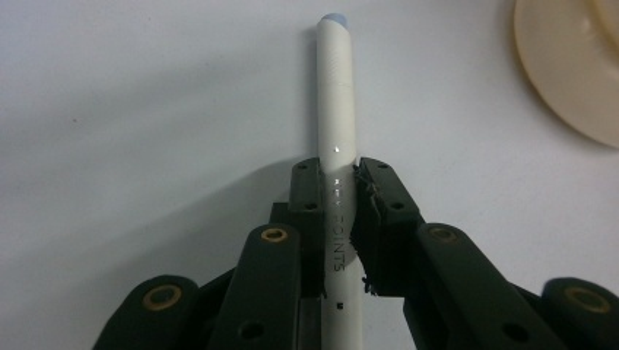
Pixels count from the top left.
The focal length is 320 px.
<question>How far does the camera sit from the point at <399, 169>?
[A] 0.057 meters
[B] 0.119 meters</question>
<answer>B</answer>
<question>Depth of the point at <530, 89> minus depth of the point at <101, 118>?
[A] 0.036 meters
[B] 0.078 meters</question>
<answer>A</answer>
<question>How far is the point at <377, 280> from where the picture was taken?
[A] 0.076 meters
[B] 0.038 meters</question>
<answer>A</answer>
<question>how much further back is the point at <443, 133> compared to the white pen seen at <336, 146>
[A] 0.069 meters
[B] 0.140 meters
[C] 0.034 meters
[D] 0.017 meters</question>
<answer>C</answer>
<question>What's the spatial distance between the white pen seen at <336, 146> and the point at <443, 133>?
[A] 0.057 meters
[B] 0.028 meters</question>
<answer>A</answer>
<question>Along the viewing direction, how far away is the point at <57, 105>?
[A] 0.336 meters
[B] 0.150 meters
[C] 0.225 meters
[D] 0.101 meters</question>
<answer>D</answer>
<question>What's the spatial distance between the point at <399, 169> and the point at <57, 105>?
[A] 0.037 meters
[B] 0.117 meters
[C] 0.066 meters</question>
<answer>B</answer>
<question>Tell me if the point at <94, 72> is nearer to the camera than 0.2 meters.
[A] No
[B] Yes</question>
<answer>B</answer>
